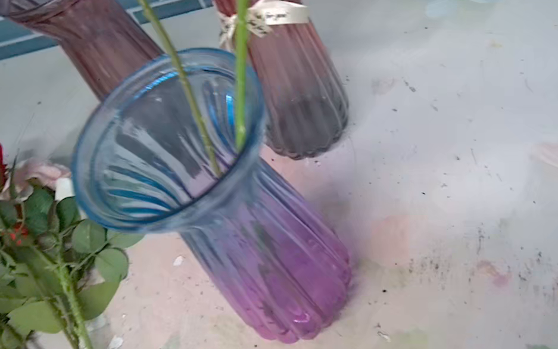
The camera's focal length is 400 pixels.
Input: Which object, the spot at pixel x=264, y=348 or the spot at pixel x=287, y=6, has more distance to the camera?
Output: The spot at pixel x=264, y=348.
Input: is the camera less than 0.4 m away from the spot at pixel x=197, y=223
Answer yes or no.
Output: Yes.
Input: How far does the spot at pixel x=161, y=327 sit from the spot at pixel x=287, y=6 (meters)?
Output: 0.300 m.
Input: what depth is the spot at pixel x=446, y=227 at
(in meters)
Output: 0.355 m.
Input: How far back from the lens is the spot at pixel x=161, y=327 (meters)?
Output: 0.402 m.
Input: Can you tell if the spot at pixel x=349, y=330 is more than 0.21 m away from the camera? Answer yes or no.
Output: Yes.
